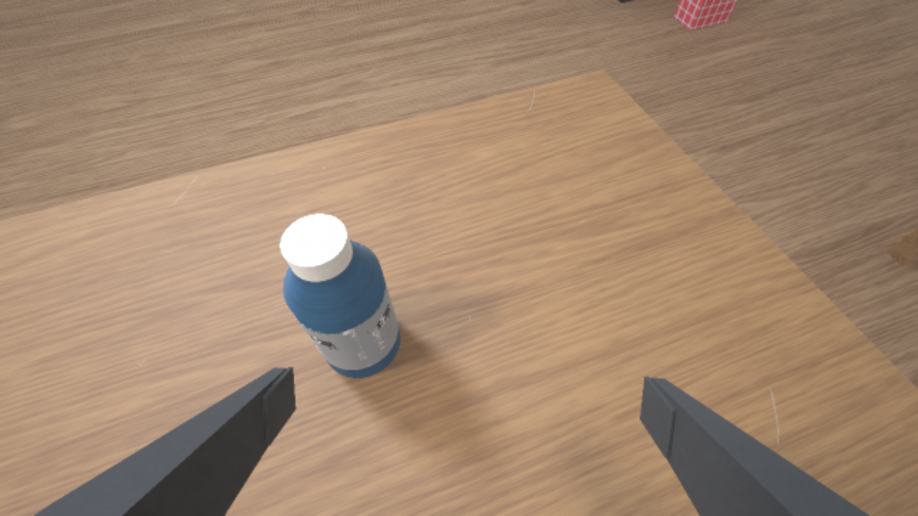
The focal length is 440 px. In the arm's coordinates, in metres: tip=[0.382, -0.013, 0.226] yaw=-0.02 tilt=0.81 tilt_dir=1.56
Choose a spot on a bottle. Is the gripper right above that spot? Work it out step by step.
Bottle: at (339, 297)
Going straight down, the gripper lands at: (467, 477)
Gap right in the picture ≈ -0.063 m
Gap up in the picture ≈ 0.064 m
Picture right, in the arm's axes = (cos(yaw), sin(yaw)) = (cos(-0.02), sin(-0.02)) = (1.000, -0.020)
Picture up, in the arm's axes = (-sin(yaw), cos(yaw)) = (0.020, 1.000)
Move = gap right * picture right + gap up * picture up = -0.063 * (1.000, -0.020) + 0.064 * (0.020, 1.000) = (-0.062, 0.065) m
Target = tip + move = (0.382, -0.013) + (-0.062, 0.065) = (0.320, 0.052) m
Distance to move = sqrt((-0.062)^2 + 0.065^2) = 0.090 m
Lined up (within 0.02 m)? 0.090 >= 0.02, so no
